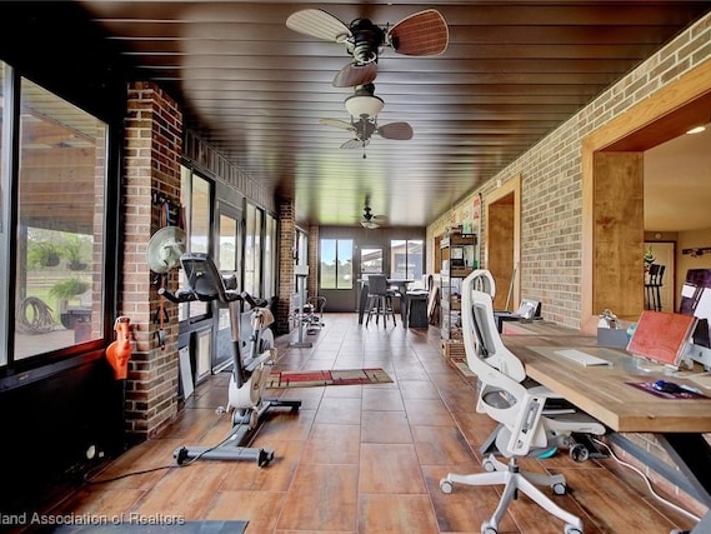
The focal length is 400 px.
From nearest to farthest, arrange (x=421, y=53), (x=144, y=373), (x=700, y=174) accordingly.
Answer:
(x=421, y=53), (x=144, y=373), (x=700, y=174)

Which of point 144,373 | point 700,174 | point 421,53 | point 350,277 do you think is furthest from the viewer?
point 350,277

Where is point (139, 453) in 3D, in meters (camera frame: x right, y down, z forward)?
(-1.38, 1.19, 2.55)

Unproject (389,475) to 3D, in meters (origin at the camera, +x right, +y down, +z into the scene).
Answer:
(0.20, 1.20, 2.30)

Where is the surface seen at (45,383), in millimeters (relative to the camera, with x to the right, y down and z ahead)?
(-1627, 610, 2101)

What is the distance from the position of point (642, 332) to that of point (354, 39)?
1983 mm

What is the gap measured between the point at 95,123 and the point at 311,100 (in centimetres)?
147

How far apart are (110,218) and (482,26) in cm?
256

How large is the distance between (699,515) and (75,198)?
3794mm

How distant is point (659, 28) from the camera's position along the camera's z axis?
2.08 m

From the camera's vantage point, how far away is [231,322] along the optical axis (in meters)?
2.67

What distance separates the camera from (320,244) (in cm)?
1197

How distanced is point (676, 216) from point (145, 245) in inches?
396

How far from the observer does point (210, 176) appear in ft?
14.3

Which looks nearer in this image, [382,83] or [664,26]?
[664,26]

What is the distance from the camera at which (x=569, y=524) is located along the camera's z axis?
5.81ft

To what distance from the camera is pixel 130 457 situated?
2.50 meters

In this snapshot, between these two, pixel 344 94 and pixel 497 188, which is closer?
pixel 344 94

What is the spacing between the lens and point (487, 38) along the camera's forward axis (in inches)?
87.0

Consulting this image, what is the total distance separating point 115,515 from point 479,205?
18.1 ft

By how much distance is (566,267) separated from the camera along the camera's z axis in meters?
3.39

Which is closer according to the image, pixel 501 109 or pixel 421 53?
pixel 421 53

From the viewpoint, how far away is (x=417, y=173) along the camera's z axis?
17.5 feet
